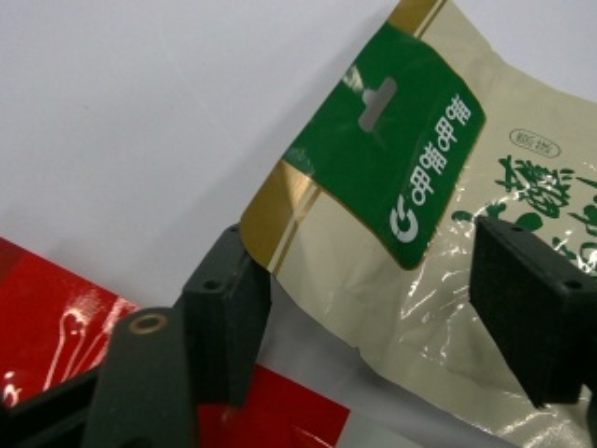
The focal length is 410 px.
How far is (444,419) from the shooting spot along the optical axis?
10.3 cm

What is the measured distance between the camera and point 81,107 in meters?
0.139

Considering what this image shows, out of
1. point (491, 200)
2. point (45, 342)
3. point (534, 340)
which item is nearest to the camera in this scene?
point (534, 340)

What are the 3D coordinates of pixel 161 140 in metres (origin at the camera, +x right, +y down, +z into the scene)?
(-0.044, -0.027, 0.134)

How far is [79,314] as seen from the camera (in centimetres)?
10.0

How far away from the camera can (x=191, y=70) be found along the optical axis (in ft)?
0.481

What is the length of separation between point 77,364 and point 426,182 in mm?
103

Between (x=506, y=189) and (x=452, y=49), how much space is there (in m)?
0.054

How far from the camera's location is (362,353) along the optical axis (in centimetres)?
9.6

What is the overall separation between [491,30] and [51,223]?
0.174m

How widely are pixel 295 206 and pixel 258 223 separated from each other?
0.011m

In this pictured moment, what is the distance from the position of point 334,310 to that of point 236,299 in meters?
0.031

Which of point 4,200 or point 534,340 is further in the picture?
point 4,200

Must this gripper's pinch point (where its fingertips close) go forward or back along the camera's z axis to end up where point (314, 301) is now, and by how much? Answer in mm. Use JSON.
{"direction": "back", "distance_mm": 20}

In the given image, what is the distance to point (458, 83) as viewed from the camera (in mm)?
136

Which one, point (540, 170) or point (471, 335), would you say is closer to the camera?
point (471, 335)

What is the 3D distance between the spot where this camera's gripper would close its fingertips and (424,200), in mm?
25

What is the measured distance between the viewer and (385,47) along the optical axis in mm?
128

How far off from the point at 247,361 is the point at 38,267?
5.8cm

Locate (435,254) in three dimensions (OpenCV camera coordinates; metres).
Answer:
(0.040, 0.009, 0.114)

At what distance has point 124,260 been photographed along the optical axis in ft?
0.389

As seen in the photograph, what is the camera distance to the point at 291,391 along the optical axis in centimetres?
10.0

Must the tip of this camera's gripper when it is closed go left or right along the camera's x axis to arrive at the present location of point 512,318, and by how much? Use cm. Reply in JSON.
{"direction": "right", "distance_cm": 2.4}

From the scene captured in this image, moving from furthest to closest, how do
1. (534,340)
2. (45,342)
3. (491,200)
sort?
(491,200) → (45,342) → (534,340)

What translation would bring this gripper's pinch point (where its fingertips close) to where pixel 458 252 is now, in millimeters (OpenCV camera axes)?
(28, 1, 2)

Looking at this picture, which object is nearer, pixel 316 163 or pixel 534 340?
pixel 534 340

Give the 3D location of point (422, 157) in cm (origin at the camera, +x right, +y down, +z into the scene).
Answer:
(3.8, -2.0, 12.2)
